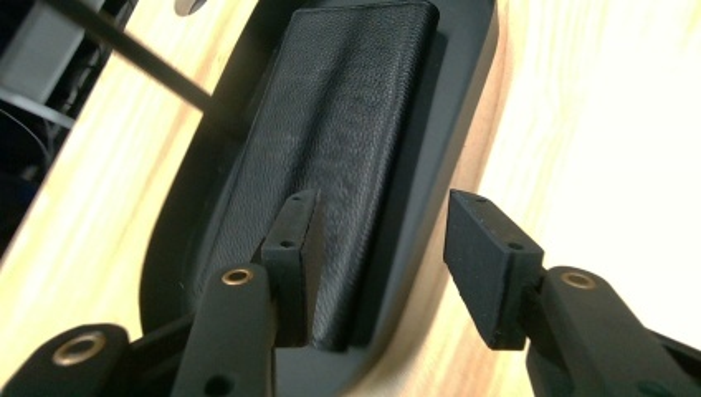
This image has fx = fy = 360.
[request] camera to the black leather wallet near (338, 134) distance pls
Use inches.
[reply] about 7.6 inches
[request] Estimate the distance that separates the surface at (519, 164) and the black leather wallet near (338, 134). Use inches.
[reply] about 3.6 inches
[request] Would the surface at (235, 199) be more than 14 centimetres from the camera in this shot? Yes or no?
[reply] yes
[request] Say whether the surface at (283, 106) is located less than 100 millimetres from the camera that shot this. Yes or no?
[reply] no
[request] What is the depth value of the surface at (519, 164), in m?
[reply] about 0.173 metres
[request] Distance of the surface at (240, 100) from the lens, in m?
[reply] about 0.243 metres
